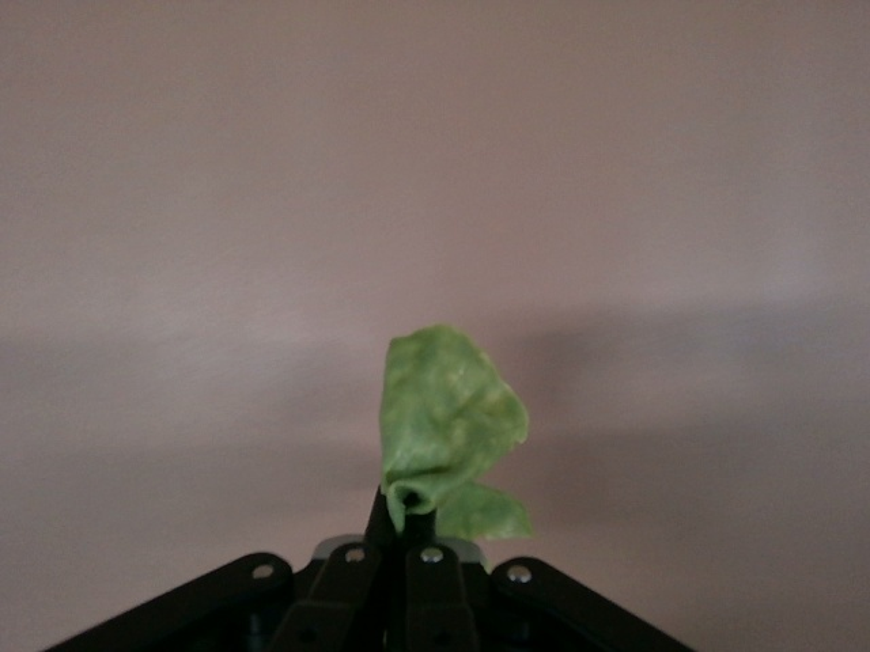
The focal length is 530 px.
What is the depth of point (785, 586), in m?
0.278
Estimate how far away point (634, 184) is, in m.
0.286
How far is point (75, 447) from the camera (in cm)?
28.4
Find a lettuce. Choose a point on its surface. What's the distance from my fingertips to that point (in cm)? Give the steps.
Where the fingertips would meet: pixel (406, 530), depth ≈ 16.4 cm
Lettuce: pixel (447, 438), depth ≈ 16.1 cm
Forward = object depth - fingertip depth = 16.1 - 16.4 = -0.3 cm
Right of the fingertips ≈ 1.3 cm
Down from the fingertips ≈ -3.0 cm
Straight-line distance = √(forward² + right² + down²) = √((-0.3)² + 1.3² + (-3.0)²) = 3.3 cm
